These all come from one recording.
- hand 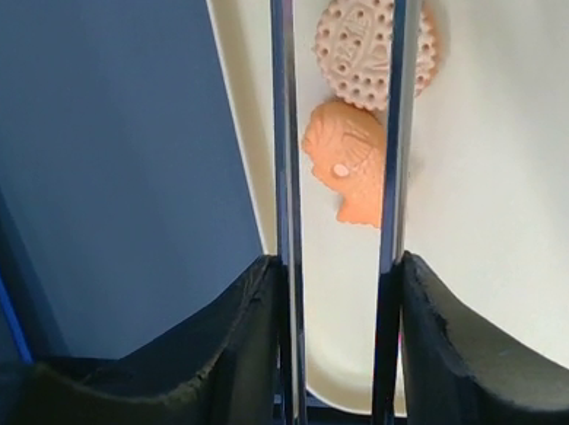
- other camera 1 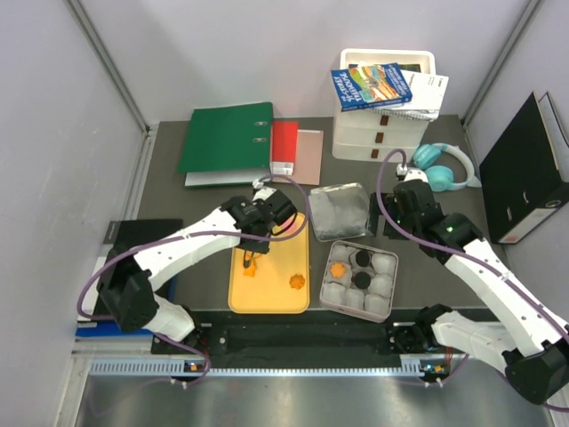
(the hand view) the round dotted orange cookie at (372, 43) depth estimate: 211 mm
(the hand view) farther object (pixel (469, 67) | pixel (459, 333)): pixel (469, 67)
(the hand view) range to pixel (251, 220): 281 mm
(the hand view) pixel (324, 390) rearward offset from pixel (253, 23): 73 mm
